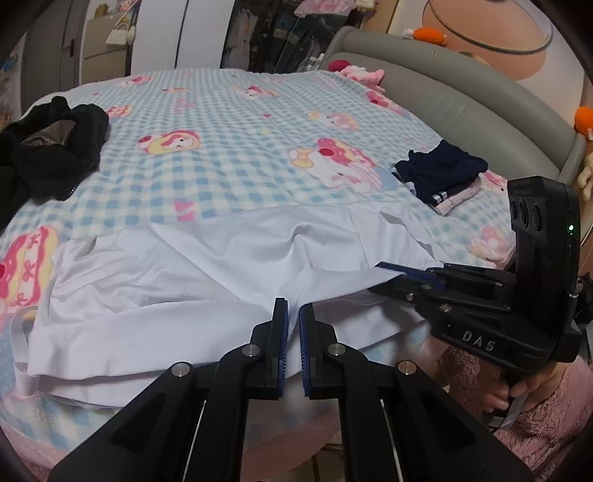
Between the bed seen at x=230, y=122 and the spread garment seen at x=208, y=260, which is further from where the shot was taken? The bed
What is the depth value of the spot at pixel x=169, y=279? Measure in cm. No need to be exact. 14 cm
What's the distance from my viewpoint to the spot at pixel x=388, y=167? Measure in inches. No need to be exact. 18 in
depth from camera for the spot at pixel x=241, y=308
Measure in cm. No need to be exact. 13 cm
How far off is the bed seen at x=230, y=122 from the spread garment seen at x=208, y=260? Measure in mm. 420 mm
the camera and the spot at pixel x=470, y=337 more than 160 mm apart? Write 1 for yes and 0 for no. 0
